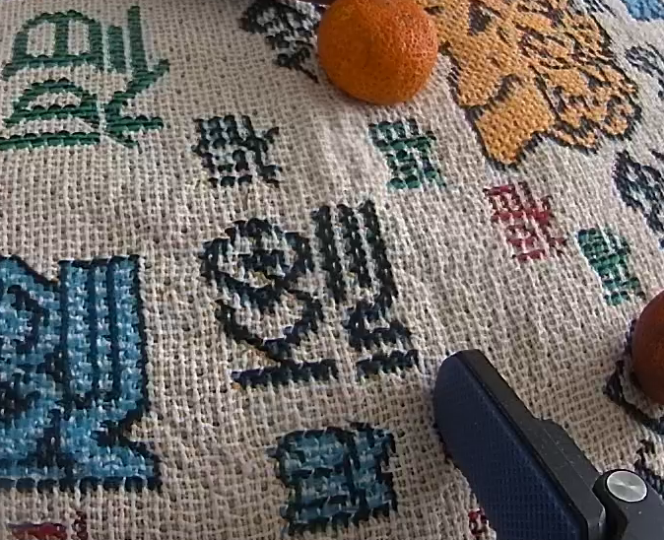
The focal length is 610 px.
Measured in 3D, the distance from the point at 307,394 to the point at 393,26 is 9 cm.
When the point at 26,184 and the point at 464,65 are compared by camera distance, the farther is the point at 464,65.
The camera is separated from the point at 393,26 by 15 cm.
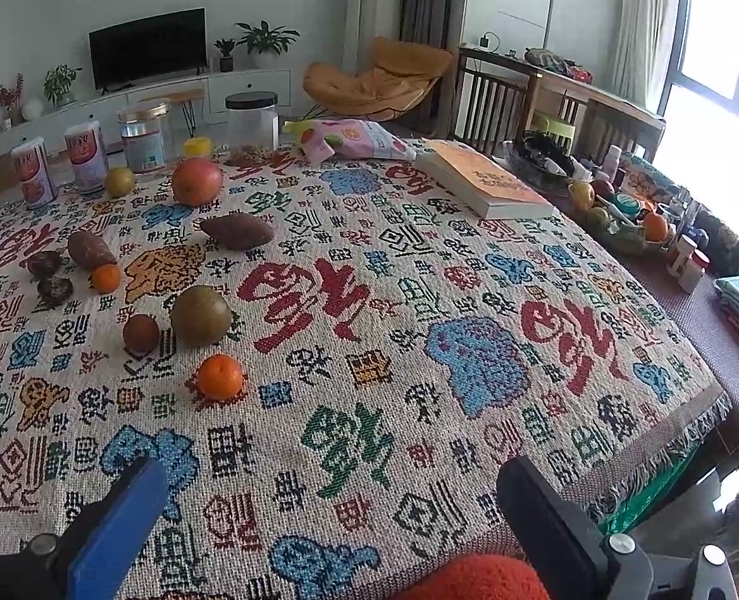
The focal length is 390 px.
Measured in 3D, the distance from the point at 305,508 to the point at 491,224 is 45 cm.
When the point at 260,308 and the point at 491,224 are compared by camera distance, the farther is the point at 491,224.
The camera is separated from the point at 101,91 by 213 cm.
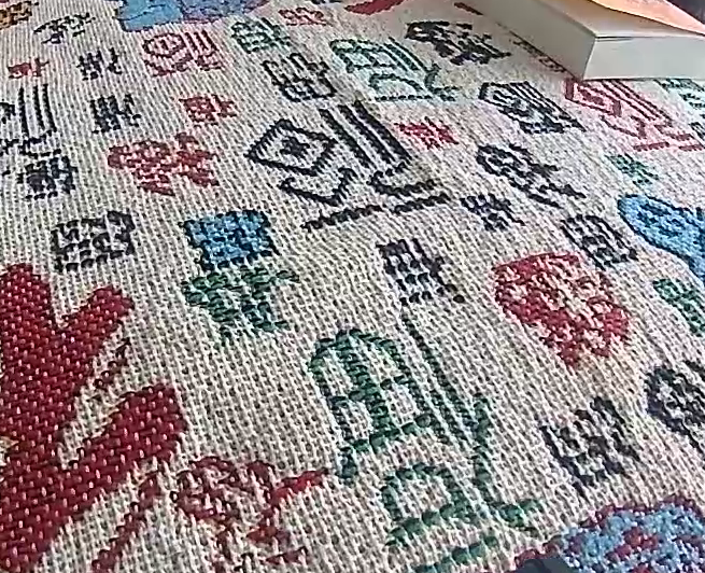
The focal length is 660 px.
Measured in 3D, the distance from the point at 520,543 to the point at 228,476 is 6 cm.
When the point at 1,311 and the point at 534,512 are compared by camera distance, the farther is the point at 1,311.
The camera is separated from the point at 228,476 by 13 cm.
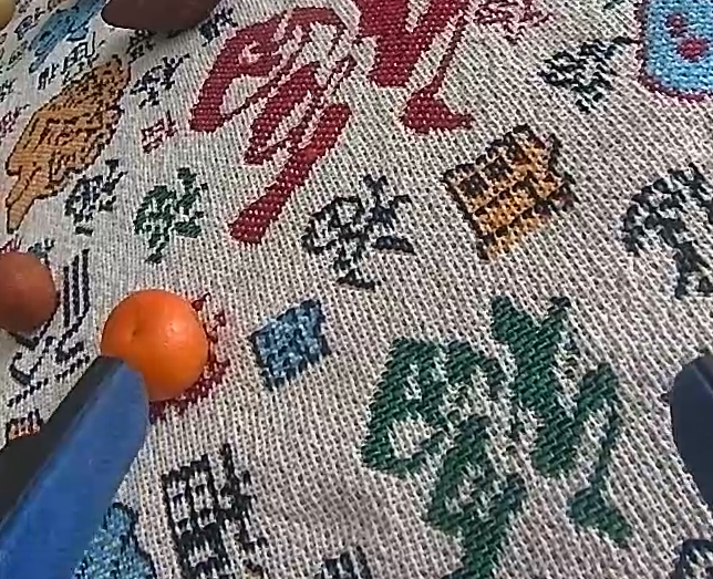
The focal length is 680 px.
Measured in 3D, the distance from the point at 111,9 to the point at 624,564 is 34 cm.
When the point at 624,564 and the point at 698,30 are compared by camera distance, the farther is the point at 698,30.
The camera is separated from the point at 111,9 by 32 cm.
